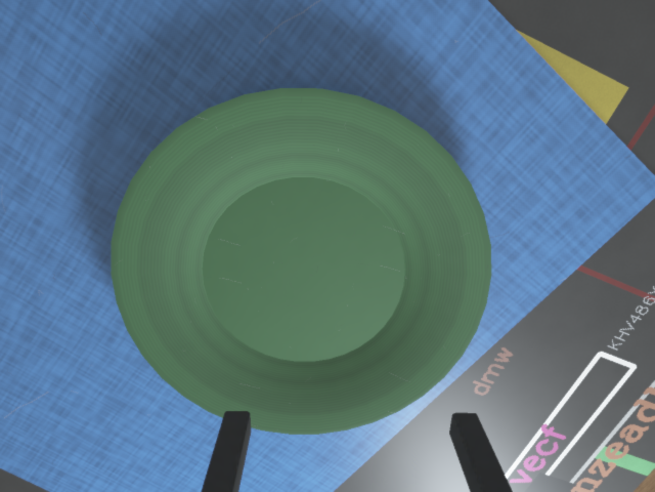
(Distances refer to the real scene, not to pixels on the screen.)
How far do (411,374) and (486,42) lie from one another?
0.570 feet

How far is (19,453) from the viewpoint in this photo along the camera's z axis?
0.272 metres

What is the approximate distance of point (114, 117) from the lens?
0.199 meters

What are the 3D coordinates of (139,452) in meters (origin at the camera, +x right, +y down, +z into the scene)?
(-0.123, 0.135, 0.273)

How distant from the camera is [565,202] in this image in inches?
8.62

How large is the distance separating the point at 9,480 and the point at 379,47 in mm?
353

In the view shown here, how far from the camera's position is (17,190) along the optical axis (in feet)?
0.692

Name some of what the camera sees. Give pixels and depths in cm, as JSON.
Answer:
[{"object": "plate", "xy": [301, 260], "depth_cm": 22.3}]

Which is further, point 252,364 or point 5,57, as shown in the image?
point 252,364

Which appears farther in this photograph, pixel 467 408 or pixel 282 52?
pixel 467 408

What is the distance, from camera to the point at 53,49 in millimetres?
189

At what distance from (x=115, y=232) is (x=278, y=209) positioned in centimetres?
7.9

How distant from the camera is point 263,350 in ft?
0.796

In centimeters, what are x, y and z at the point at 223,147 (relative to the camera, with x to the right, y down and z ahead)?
(-4.8, -4.5, 19.2)

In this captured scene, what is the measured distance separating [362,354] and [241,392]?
0.074 m

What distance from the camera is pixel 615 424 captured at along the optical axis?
0.900 feet

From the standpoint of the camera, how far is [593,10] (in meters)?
0.188

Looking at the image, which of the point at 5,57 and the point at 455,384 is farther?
the point at 455,384
